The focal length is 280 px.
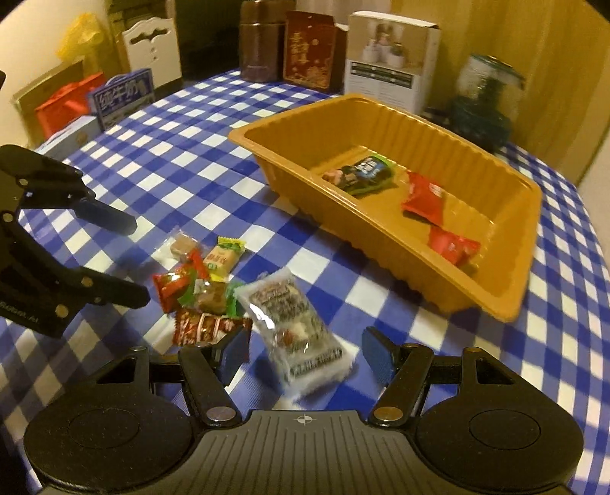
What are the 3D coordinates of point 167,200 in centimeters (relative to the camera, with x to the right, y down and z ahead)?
(-14.7, -6.8, 27.6)

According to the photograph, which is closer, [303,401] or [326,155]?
[303,401]

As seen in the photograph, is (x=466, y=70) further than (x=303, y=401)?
Yes

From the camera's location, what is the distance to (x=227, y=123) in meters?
0.386

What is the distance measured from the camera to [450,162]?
28.8cm

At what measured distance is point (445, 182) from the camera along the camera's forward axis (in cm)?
30.2

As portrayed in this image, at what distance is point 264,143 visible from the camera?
26.3cm

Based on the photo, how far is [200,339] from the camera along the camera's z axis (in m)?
0.170

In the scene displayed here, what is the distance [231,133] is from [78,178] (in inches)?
5.64

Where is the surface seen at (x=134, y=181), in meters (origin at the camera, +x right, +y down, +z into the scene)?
(-0.209, -0.101, 0.294)

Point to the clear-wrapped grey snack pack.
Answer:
(295,331)

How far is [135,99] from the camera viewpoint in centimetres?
70.3

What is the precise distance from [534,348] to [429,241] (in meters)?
0.143

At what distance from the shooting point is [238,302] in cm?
19.2

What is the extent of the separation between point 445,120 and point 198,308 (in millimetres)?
533

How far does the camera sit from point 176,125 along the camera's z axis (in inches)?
15.07

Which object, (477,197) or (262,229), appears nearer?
(262,229)

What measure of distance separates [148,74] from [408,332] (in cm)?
102.8
